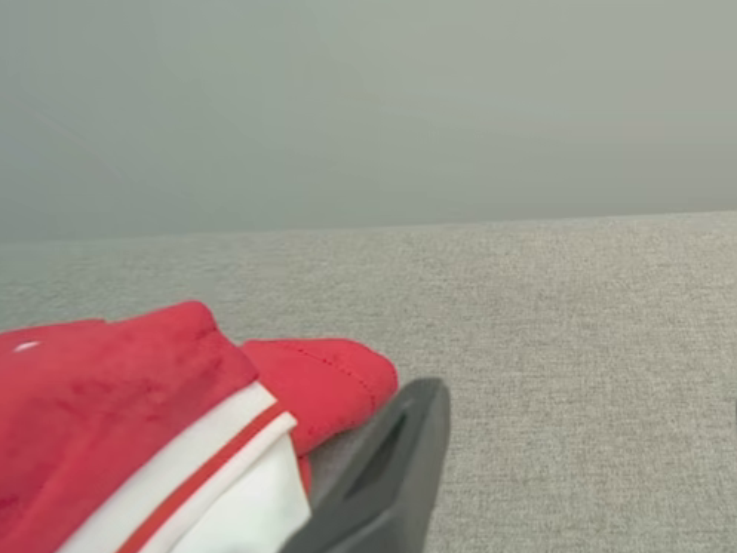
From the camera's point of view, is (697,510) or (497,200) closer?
(697,510)

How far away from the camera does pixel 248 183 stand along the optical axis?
2.132ft

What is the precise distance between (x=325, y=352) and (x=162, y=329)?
0.205 ft

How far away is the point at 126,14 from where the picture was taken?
601mm

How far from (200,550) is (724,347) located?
0.611 ft

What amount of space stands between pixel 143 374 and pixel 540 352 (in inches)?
5.50

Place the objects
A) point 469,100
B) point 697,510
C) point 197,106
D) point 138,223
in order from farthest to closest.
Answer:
point 138,223 → point 197,106 → point 469,100 → point 697,510

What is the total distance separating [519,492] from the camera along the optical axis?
0.208 m

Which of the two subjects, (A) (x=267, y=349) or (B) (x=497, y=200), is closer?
(A) (x=267, y=349)

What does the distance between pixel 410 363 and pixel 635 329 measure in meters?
0.088

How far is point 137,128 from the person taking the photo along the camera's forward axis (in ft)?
2.137

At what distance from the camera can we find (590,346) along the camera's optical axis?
0.870ft

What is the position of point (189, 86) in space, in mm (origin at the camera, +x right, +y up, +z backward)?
(-130, 143, -619)

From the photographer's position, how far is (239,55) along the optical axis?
0.594m

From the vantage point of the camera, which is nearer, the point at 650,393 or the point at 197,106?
the point at 650,393

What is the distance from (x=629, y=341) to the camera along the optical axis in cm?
26.2

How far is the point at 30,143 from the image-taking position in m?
0.686

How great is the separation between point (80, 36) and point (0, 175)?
16.2 centimetres

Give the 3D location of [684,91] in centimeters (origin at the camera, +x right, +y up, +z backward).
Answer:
(22.9, 13.9, -51.0)

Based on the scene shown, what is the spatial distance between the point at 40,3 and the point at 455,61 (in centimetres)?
30.4

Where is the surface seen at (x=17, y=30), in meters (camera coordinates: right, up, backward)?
(-0.252, 0.181, -0.634)

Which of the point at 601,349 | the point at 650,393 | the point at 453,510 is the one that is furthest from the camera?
the point at 601,349

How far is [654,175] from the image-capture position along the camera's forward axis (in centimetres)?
54.8
